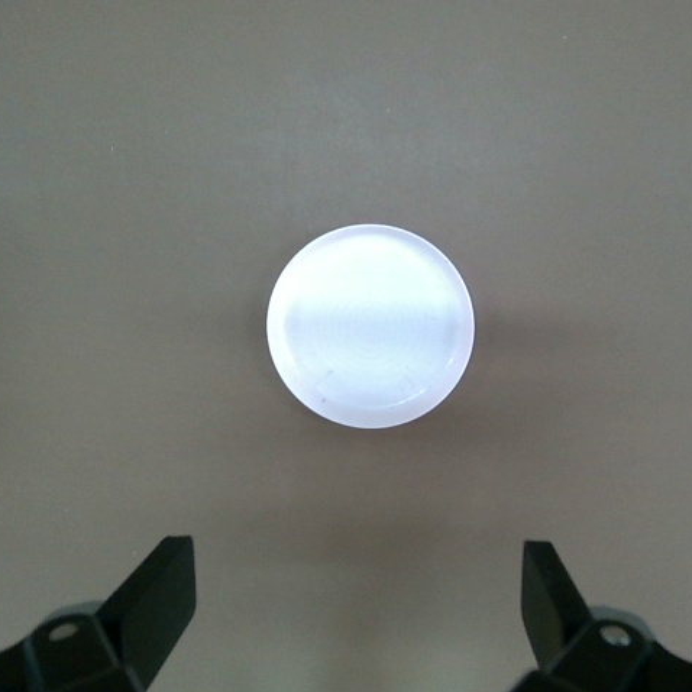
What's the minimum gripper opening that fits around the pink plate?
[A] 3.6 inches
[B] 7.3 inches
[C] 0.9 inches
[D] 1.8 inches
B
